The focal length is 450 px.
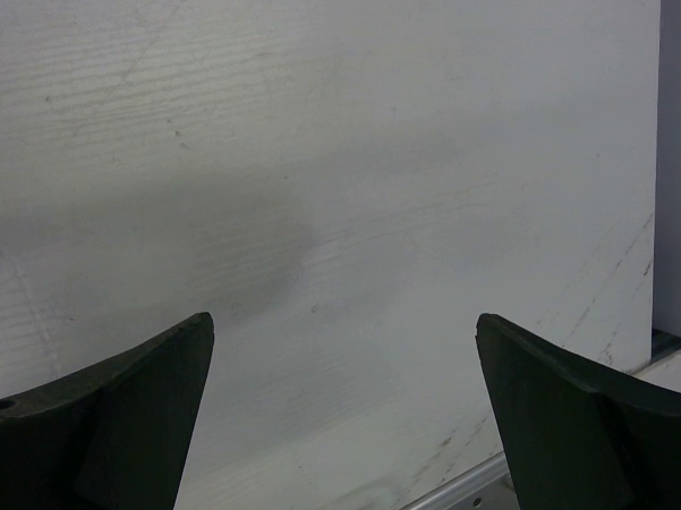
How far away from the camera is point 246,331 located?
207 millimetres

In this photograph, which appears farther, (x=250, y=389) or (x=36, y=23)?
(x=250, y=389)

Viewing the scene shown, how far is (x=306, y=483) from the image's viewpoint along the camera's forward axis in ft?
0.776

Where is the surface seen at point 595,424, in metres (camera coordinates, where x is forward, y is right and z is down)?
(0.077, 0.046, 0.030)

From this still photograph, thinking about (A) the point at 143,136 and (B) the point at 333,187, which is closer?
(A) the point at 143,136

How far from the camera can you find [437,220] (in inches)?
9.32

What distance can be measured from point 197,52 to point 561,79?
19.9 cm

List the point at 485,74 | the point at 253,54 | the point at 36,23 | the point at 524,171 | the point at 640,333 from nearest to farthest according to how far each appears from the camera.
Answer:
the point at 36,23
the point at 253,54
the point at 485,74
the point at 524,171
the point at 640,333

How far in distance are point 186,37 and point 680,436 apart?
19.1 centimetres

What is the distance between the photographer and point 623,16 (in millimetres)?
262

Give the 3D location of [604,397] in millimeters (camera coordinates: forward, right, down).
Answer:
(76, 46, 25)

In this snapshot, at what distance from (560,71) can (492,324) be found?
190 mm

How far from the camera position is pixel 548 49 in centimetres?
24.4

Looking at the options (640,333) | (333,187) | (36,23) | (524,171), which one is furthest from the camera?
(640,333)

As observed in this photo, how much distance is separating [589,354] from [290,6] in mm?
293

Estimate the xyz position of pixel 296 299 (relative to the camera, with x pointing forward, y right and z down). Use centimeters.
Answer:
(21.4, -2.1, 2.1)

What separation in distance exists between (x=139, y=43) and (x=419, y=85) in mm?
124

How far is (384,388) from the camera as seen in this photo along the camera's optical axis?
245 mm

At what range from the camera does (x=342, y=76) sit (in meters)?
0.201

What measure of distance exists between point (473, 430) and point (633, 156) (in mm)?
210

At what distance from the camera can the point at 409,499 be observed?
10.56 inches

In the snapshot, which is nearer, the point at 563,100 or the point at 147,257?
the point at 147,257

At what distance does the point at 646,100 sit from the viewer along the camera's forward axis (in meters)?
0.284
